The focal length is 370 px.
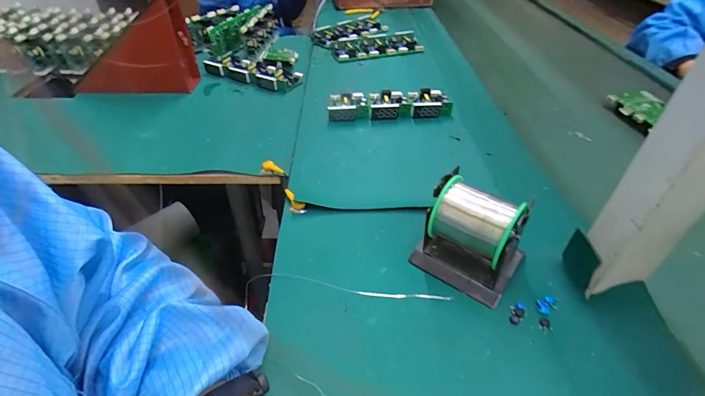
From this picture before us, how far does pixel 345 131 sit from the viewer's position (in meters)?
0.592

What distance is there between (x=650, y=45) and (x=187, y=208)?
125.0 centimetres

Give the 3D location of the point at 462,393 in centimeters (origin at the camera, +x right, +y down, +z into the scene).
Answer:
(8.5, 15.2, 28.5)

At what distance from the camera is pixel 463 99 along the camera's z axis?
1.969 ft

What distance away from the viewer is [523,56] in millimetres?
700

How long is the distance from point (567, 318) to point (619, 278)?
0.055 metres

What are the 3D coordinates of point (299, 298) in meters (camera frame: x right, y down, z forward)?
(-0.051, 0.097, 0.353)

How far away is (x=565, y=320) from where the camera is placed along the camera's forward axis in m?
0.330

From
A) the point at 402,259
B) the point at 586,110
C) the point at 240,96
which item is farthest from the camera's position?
the point at 240,96

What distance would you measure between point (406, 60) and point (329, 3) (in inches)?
16.77

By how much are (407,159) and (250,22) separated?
0.477m

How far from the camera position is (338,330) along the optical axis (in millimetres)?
330

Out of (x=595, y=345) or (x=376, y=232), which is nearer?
(x=595, y=345)

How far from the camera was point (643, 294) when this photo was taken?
0.305m

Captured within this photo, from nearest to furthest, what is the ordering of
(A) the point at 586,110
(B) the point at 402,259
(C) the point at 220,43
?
(B) the point at 402,259 < (A) the point at 586,110 < (C) the point at 220,43

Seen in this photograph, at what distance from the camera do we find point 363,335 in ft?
1.070

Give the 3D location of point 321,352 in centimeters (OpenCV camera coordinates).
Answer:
(-2.7, 13.2, 31.6)

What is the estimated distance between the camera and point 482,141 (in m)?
0.531

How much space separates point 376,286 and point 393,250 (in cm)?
4.7

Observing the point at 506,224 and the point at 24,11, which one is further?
the point at 24,11

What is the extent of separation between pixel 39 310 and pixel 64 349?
32 millimetres

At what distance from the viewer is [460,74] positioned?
0.695 metres

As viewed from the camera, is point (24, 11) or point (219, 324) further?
point (24, 11)
